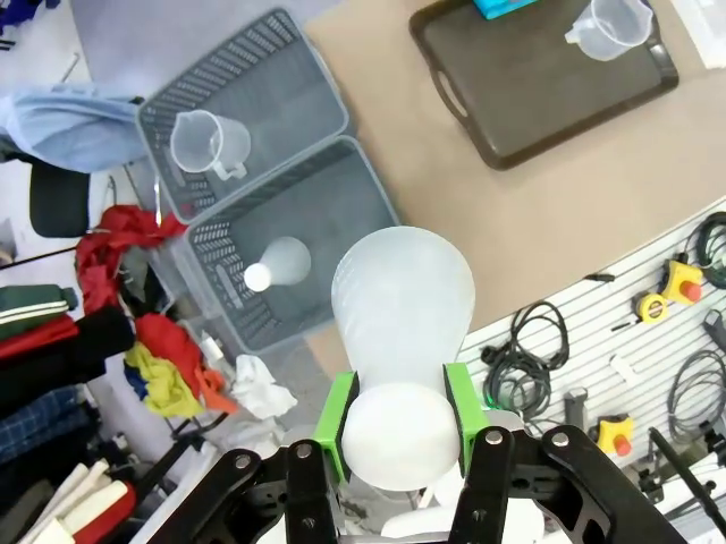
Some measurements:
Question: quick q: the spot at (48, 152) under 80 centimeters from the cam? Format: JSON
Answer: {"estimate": false}

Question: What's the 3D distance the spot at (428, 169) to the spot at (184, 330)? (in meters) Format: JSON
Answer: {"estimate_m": 1.400}

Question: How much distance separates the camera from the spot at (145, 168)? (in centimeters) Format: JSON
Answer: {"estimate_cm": 175.2}

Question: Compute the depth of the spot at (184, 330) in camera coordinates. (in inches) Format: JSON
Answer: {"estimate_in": 64.8}

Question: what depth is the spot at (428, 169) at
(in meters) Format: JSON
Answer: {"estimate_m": 0.631}

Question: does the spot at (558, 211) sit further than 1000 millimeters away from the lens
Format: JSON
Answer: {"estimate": false}

